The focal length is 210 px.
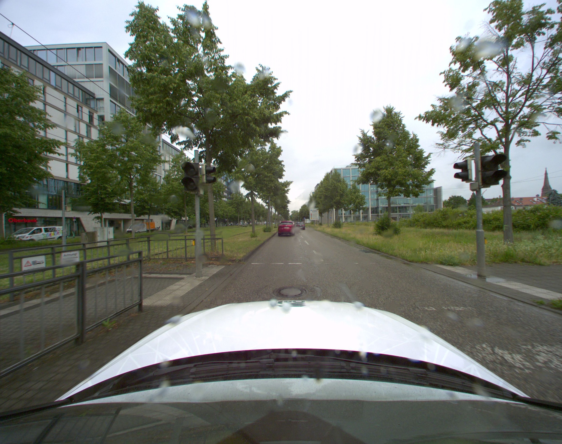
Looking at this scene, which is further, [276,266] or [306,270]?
[276,266]

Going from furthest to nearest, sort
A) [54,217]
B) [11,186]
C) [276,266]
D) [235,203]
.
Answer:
[235,203], [54,217], [11,186], [276,266]

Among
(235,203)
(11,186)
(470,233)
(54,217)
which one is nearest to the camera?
(11,186)

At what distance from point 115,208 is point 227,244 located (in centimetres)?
2653

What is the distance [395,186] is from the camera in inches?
711

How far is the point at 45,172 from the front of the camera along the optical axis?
11406 millimetres

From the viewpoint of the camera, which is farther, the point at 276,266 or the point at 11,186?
the point at 11,186

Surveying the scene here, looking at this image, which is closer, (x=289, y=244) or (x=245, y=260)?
(x=245, y=260)

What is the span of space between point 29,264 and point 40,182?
7519 millimetres

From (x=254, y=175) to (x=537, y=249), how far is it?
1559 centimetres

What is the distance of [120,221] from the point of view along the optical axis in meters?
49.9

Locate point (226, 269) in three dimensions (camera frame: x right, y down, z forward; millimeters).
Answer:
(-1877, 1521, 6695)

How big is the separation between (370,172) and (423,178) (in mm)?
4127

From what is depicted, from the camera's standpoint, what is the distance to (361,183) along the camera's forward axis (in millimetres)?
17832

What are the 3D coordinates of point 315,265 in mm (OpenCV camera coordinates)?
(1071, 1546, 7280)

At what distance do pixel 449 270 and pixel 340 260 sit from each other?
3.34 meters

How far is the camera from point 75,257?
512 cm

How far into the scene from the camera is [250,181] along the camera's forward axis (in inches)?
613

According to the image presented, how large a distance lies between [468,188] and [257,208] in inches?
2945

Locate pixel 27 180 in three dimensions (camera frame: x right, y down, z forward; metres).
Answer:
(-13.65, -2.10, 11.13)

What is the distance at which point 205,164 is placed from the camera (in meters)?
5.79

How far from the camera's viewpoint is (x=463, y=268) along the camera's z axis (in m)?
6.31

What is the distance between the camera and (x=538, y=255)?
706cm
